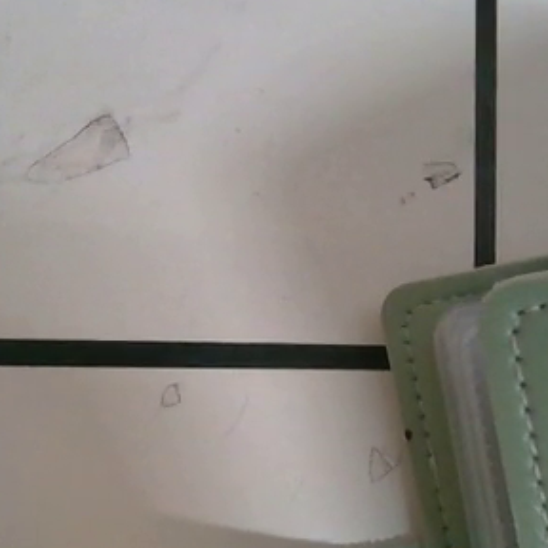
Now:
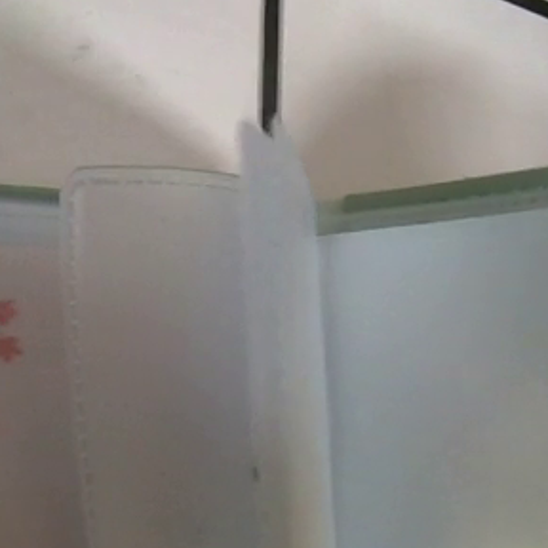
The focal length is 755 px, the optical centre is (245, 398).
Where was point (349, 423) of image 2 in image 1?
out of view
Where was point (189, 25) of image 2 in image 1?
out of view
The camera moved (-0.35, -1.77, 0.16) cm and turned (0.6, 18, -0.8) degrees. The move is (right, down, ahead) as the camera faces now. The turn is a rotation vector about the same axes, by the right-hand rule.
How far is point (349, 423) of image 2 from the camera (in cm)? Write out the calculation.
Same point in image 1: out of view, so can't triangulate
Depth by eye ≈ 11.9 cm
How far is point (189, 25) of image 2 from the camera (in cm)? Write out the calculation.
Same point in image 1: out of view, so can't triangulate
Depth by eye ≈ 12.1 cm
